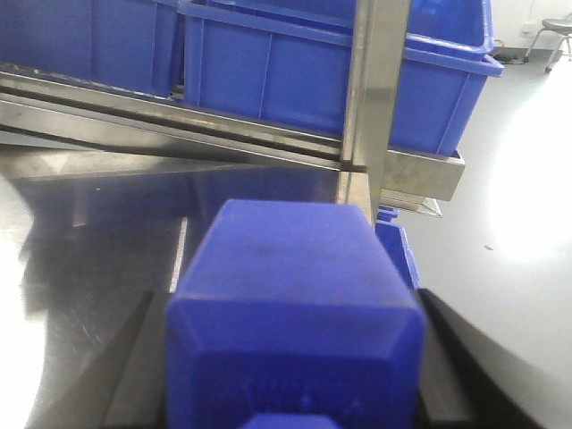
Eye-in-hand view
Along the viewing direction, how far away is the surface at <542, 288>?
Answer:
161.5 cm
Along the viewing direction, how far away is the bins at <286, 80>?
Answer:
67.8 cm
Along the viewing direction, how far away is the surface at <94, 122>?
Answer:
66.7 cm
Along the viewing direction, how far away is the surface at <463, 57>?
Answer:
63.2 cm
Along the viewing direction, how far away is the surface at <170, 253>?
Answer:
45.3 cm
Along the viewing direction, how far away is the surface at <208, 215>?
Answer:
52.0 cm
